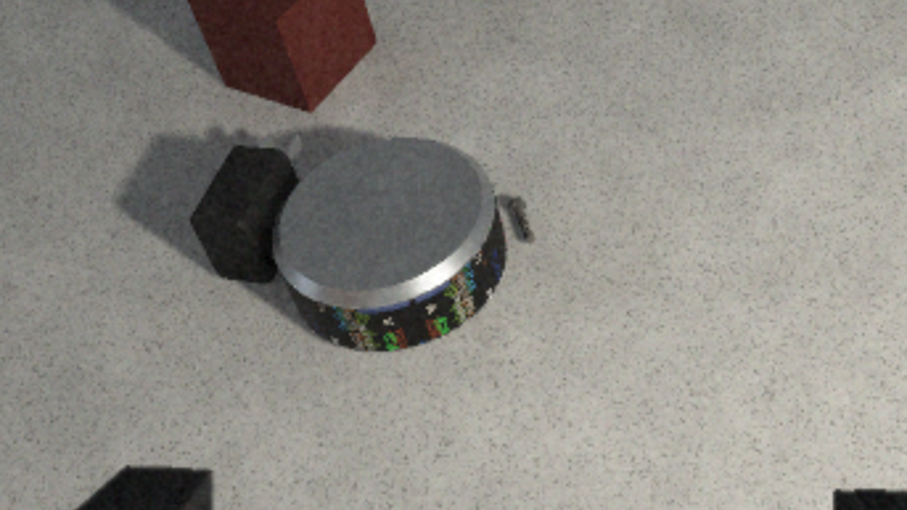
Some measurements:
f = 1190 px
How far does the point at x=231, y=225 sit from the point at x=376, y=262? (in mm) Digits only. 63
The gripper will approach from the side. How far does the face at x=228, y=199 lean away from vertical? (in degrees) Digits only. 89
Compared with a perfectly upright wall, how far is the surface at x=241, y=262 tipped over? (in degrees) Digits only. 0
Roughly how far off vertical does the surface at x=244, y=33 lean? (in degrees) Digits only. 0
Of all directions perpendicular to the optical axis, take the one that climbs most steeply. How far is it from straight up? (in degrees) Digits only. 47
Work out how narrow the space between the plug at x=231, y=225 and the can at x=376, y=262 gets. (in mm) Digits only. 6
